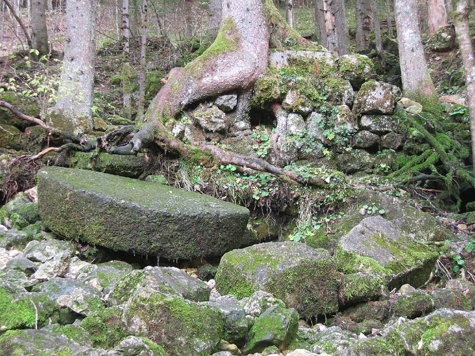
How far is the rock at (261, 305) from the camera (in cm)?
316.4
